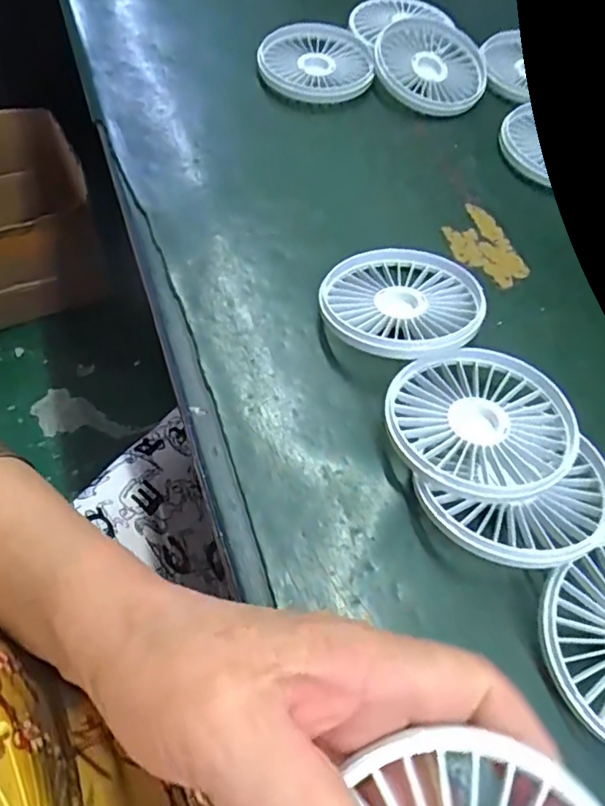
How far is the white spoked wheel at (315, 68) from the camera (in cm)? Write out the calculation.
Endpoints: (257, 64), (374, 64)
Physical span ~ 9.3 cm
Span in the image = 374 - 257 = 117 px
Focal length ~ 570 px
Distance = focal length * physical span / span in the image = 570 * 9.3 / 117 = 45.3 cm
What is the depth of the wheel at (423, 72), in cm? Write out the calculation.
Endpoints: (375, 67), (485, 68)
Physical span ~ 8.8 cm
Span in the image = sqrt((485 - 375)**2 + (68 - 67)**2) = 110 px
Distance = focal length * physical span / span in the image = 570 * 8.8 / 110 = 45.6 cm
